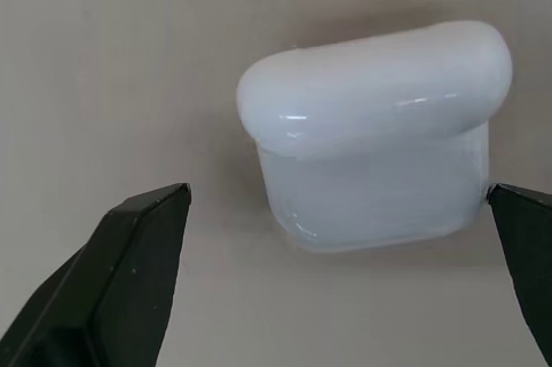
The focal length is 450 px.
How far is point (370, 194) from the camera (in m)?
0.093
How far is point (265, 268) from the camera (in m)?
0.109
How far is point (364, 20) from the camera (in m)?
0.095
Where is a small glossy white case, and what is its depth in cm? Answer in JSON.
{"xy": [369, 128], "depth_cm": 7.7}
